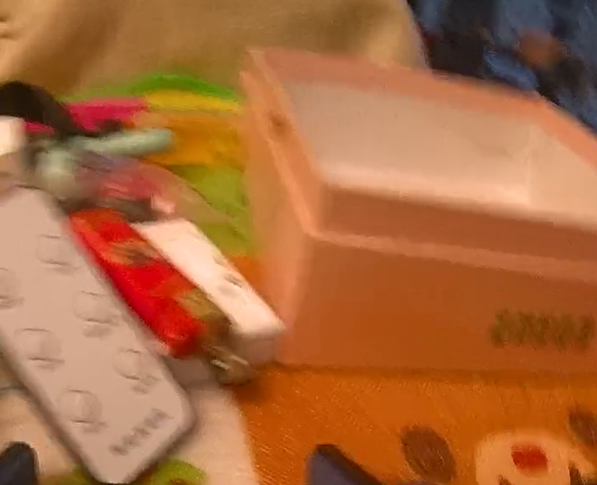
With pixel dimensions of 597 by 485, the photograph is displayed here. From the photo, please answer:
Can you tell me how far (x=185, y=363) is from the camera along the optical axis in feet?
0.620

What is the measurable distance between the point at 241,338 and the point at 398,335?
54mm

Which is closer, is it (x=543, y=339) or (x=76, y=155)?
(x=543, y=339)

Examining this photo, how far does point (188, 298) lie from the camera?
19.1 cm

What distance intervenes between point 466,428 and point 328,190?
0.094 meters

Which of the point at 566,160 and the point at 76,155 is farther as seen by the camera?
the point at 566,160

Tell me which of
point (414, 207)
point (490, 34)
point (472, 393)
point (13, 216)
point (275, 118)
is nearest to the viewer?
point (13, 216)

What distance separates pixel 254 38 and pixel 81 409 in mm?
373

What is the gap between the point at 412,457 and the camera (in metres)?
0.189

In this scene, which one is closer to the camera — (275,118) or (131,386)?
(131,386)

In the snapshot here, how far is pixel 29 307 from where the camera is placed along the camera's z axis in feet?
0.508

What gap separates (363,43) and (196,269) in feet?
1.093

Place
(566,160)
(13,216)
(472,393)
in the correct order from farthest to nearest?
(566,160), (472,393), (13,216)

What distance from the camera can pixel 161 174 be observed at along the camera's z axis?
33.9cm

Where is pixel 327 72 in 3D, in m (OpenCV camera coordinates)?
(0.019, -0.099, 0.361)

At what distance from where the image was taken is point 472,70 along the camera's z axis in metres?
2.841

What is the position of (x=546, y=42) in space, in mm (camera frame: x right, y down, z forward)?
(987, -775, 2226)

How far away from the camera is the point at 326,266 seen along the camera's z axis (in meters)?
0.194

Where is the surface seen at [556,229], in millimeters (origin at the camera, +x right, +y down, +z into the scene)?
(89, -6, 203)

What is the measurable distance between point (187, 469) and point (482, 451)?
9.9cm

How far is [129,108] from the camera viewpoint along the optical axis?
42.0 cm

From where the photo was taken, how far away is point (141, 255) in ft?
0.681

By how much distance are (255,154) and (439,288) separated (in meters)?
0.128
